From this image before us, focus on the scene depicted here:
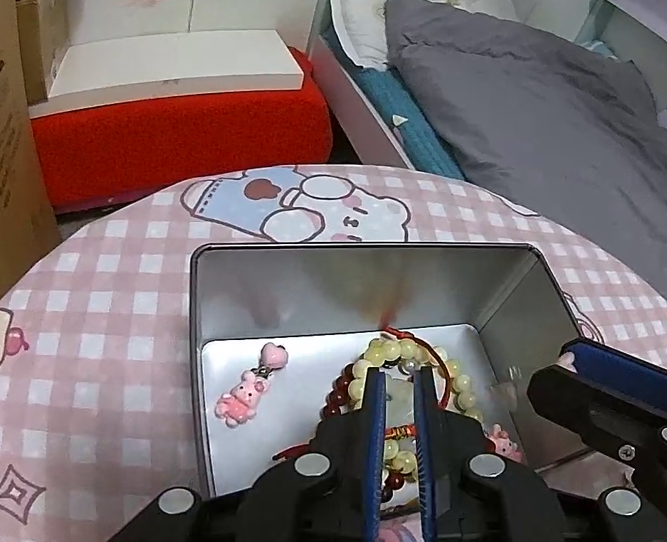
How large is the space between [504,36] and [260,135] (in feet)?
2.394

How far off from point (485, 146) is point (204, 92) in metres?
0.653

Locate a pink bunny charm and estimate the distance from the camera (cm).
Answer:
[242, 395], 17.5 cm

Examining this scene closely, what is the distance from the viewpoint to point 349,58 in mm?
1044

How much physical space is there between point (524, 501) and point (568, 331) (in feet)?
0.381

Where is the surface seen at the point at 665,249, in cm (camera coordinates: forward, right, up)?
(68.7, 64.9, 4.4)

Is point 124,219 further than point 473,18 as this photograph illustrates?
No

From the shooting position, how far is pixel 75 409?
0.159m

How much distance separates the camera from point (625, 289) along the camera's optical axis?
28.2 cm

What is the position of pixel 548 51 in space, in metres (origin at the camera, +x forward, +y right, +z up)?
(1.083, 0.619, 0.665)

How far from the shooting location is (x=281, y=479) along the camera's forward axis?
0.249 ft

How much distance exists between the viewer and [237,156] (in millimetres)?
1083

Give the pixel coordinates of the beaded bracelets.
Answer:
[396, 353]

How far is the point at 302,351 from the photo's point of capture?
201mm

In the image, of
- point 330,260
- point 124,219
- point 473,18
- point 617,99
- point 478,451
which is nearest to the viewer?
point 478,451

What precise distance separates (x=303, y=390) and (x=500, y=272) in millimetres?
103

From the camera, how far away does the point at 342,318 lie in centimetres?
19.8

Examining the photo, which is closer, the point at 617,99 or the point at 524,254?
the point at 524,254

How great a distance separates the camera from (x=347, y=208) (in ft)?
0.856
